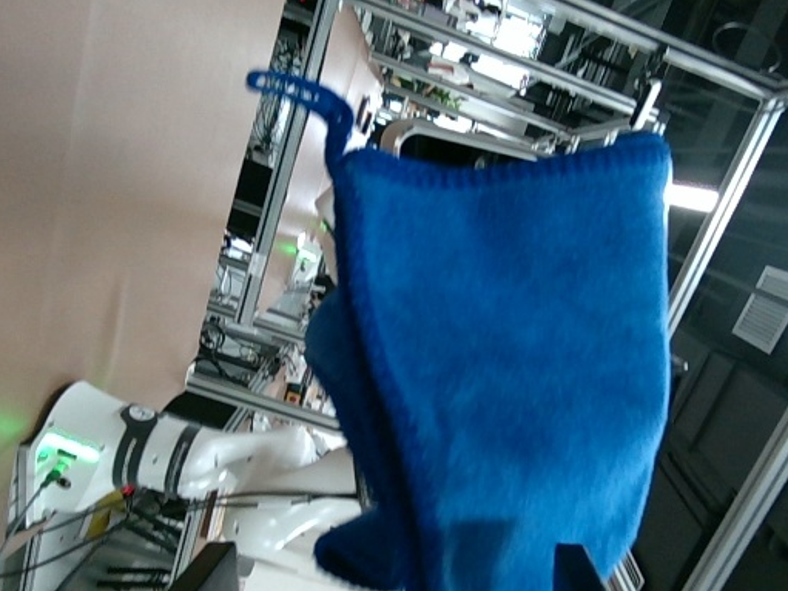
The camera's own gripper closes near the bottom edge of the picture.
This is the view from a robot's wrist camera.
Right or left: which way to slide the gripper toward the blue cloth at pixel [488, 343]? right
